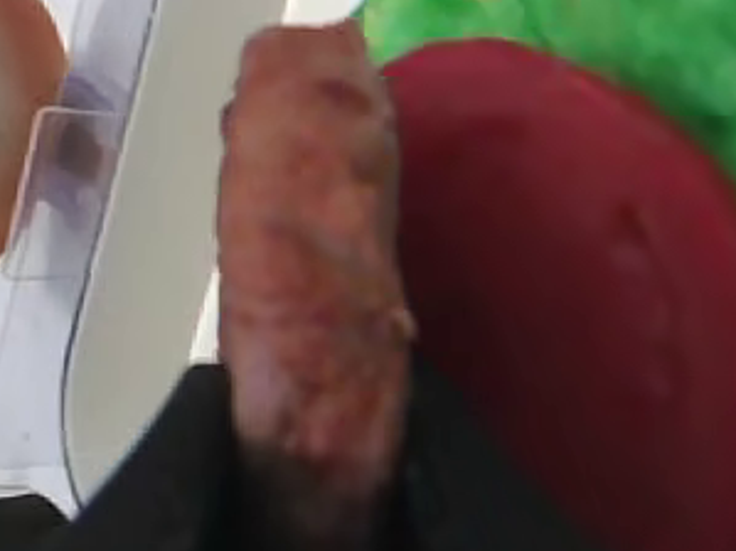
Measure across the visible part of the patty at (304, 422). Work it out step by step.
True size ≈ 1.4 cm
Endpoints: (231, 423), (403, 421)
Apparent size = sqrt((403 - 231)^2 + (423 - 421)^2) = 172 px
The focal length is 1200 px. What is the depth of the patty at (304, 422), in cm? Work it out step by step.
Distance from the camera = focal length * true size / apparent size = 1200 * 1.4 / 172 = 9.8 cm
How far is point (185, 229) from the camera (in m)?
0.25
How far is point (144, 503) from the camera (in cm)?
8.9
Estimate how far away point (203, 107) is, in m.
0.24
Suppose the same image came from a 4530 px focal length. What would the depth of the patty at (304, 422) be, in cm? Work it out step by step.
Distance from the camera = focal length * true size / apparent size = 4530 * 1.4 / 172 = 36.9 cm
